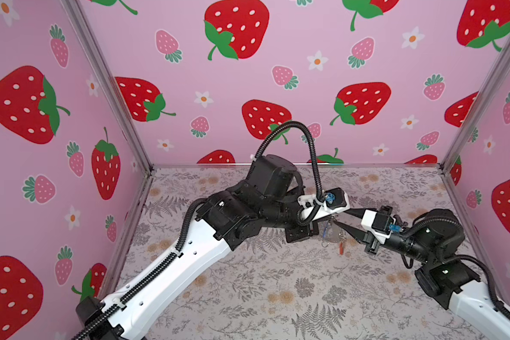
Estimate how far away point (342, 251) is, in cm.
74.5
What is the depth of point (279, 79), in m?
1.005
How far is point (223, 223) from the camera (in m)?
0.465
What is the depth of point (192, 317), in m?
0.876
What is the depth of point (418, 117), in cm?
111.7
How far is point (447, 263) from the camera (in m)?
0.591
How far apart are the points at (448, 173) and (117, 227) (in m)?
1.268
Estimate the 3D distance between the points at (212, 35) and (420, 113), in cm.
73.5
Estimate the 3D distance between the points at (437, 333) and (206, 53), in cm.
102.5
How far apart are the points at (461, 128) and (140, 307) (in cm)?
117.8
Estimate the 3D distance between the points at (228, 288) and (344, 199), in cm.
53.4
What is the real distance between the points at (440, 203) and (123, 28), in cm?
115.3
